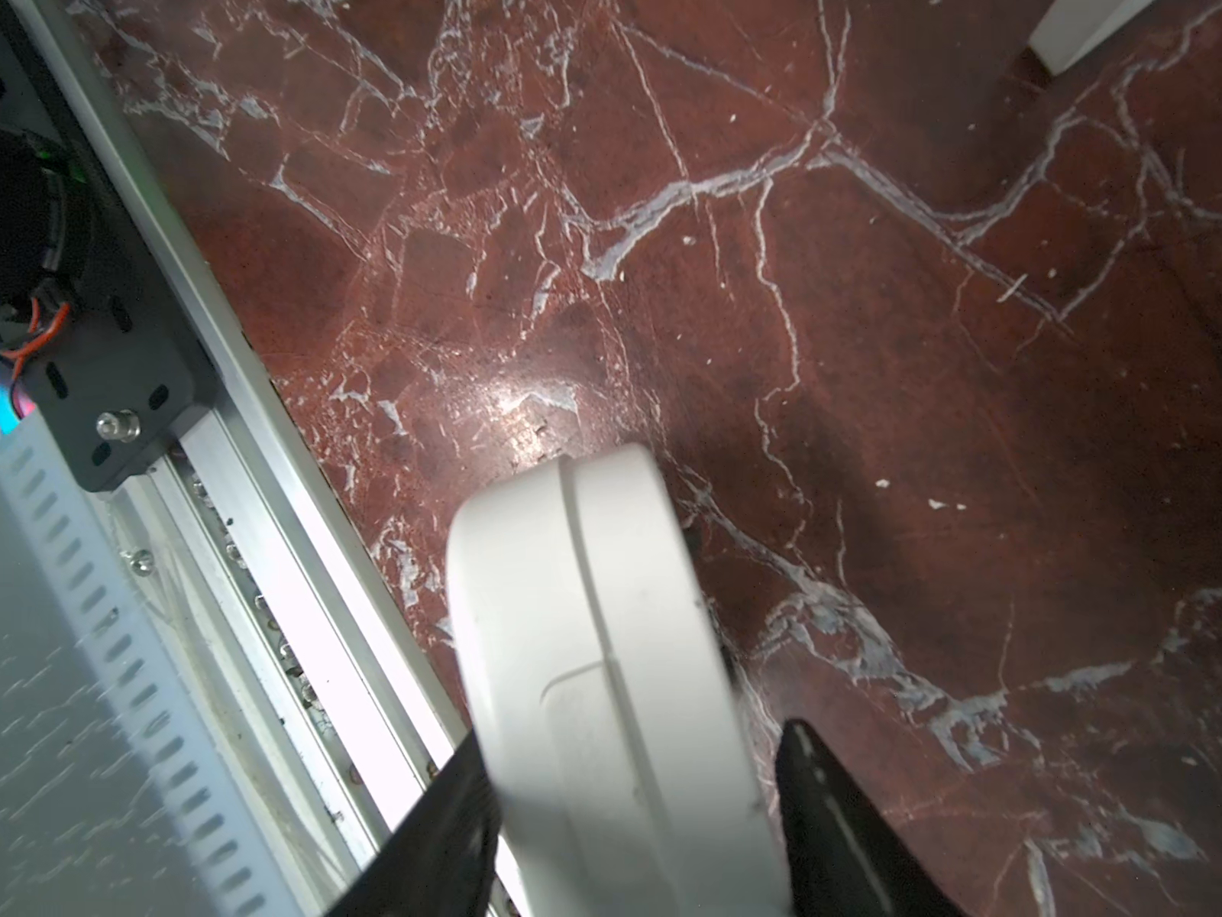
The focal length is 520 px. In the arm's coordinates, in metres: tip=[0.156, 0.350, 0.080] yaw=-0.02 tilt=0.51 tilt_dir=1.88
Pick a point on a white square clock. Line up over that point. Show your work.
White square clock: at (598, 620)
Spot straight below the gripper: (639, 745)
Error right in the image ≈ -0.003 m
Error up in the image ≈ 0.027 m
Image right, in the arm's axes = (cos(yaw), sin(yaw)) = (cos(-0.02), sin(-0.02)) = (1.000, -0.020)
Image up, in the arm's axes = (-sin(yaw), cos(yaw)) = (0.020, 1.000)
Move = error right × image right + error up × image up = -0.003 × (1.000, -0.020) + 0.027 × (0.020, 1.000) = (-0.002, 0.027) m
Target = tip + move = (0.156, 0.350) + (-0.002, 0.027) = (0.154, 0.377) m
Length of the move = √((-0.002)² + 0.027²) = 0.027 m
Lined up before the move (within 0.02 m)? 0.027 ≥ 0.02, so no
